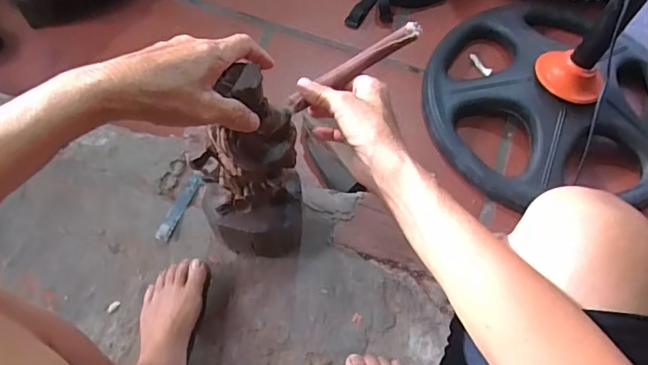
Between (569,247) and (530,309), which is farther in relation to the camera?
(569,247)

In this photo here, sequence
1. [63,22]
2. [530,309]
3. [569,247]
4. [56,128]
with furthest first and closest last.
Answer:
[63,22], [569,247], [530,309], [56,128]

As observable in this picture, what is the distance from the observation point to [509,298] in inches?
12.45

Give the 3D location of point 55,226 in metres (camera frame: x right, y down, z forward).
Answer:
(-0.397, 0.066, 0.704)

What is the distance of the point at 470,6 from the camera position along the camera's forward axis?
963mm

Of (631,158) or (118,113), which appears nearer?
(118,113)

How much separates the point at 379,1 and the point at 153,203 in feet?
1.88

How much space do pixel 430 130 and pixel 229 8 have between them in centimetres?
48.0

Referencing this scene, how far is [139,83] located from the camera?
302 millimetres

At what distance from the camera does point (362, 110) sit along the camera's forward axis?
1.285ft

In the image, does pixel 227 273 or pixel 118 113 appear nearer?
pixel 118 113

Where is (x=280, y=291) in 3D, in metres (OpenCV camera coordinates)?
(-0.061, 0.154, 0.670)

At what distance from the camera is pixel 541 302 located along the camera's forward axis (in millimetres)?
310

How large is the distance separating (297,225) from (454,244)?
0.38 m

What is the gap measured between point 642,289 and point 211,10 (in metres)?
0.89

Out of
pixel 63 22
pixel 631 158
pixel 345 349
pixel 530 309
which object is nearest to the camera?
pixel 530 309

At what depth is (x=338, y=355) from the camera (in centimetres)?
63.8

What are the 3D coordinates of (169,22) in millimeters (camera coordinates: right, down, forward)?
(-307, -319, 947)

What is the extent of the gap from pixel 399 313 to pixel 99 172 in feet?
1.60

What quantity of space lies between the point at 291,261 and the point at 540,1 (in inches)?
28.80

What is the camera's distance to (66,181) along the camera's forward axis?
2.340 ft

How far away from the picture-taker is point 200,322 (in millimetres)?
658

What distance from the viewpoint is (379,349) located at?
642 millimetres
